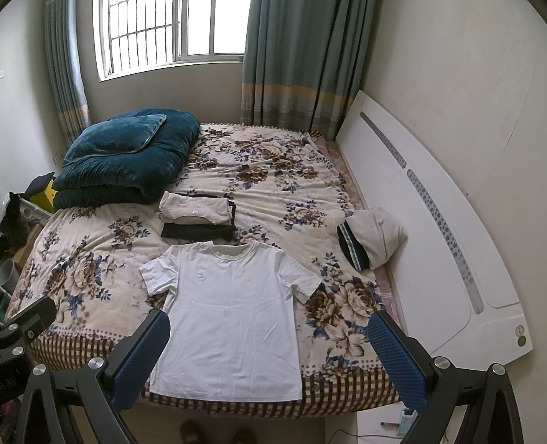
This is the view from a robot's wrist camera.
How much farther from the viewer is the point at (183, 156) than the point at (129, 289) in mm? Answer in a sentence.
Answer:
Subtracting the depth of the point at (129, 289) from that of the point at (183, 156) gives 533mm.
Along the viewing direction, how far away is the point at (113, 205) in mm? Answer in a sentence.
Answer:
The camera depth at the point at (113, 205) is 1127mm.
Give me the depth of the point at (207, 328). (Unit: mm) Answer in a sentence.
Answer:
The estimated depth of the point at (207, 328) from the camera is 763mm.
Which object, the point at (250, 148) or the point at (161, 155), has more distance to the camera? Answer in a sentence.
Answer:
Of the point at (250, 148) and the point at (161, 155), the one farther from the camera is the point at (250, 148).
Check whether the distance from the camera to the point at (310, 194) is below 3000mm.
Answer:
Yes.
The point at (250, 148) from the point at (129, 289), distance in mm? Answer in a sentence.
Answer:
From the point at (250, 148) to the point at (129, 289) it is 1230mm.
